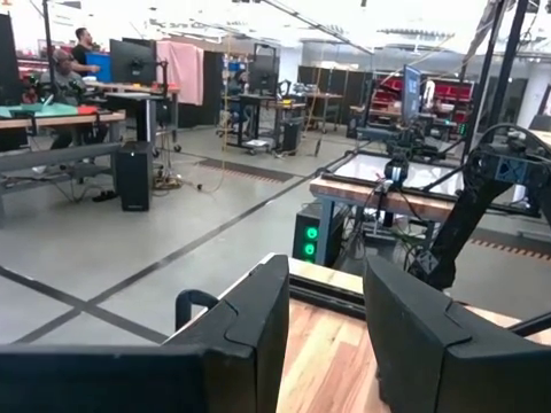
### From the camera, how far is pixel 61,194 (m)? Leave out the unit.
3.97

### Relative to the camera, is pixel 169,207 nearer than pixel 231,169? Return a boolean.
True

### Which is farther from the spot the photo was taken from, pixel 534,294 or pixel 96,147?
pixel 96,147

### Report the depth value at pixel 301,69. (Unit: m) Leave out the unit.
5.70

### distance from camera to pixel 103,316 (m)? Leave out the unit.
2.15

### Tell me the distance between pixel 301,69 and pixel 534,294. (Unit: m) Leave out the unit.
4.39

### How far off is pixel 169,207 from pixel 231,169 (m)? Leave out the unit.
1.79

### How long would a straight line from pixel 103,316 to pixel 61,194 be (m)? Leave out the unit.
2.33

